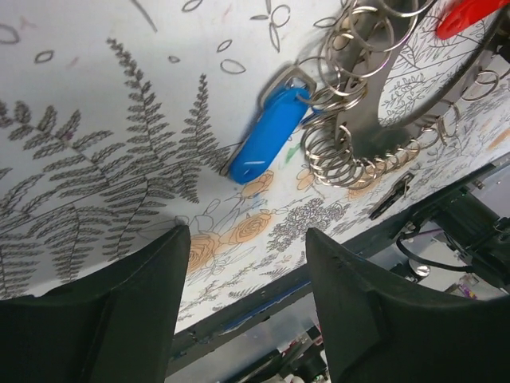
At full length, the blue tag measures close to 0.047 metres.
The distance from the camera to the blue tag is 0.118 metres.
